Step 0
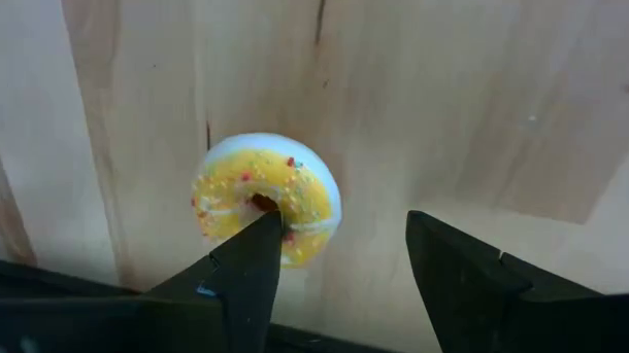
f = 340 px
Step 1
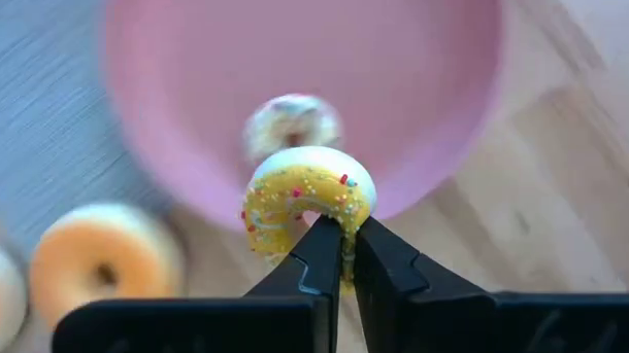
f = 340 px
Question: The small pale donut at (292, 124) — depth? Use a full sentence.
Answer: The small pale donut at (292, 124) appears at a camera distance of 15.9cm.

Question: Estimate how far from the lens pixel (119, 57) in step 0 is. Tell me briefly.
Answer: From the lens, pixel (119, 57) in step 0 is about 10.7cm away.

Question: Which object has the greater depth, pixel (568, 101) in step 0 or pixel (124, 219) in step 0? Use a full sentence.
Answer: As for pixel (568, 101) in step 0 and pixel (124, 219) in step 0, the farther away is pixel (124, 219) in step 0.

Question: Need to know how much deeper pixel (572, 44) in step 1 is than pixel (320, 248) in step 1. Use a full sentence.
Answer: Pixel (572, 44) in step 1 sits deeper in the scene than pixel (320, 248) in step 1, by 9.4cm.

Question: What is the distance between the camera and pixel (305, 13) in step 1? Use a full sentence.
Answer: The distance between the lens and pixel (305, 13) in step 1 is 17.6cm.

